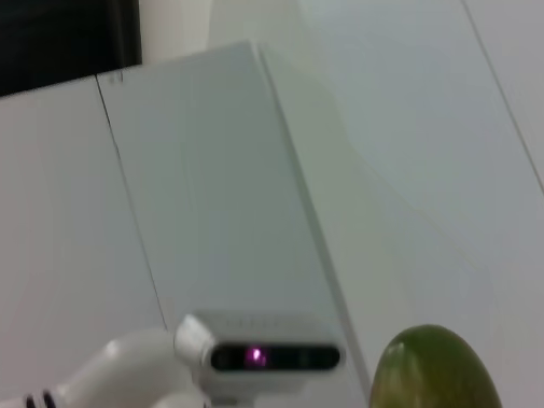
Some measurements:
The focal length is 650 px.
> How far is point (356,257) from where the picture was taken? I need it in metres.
roughly 1.216 m
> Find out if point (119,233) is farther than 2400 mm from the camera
no
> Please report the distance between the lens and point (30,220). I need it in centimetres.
roughly 134.7 cm
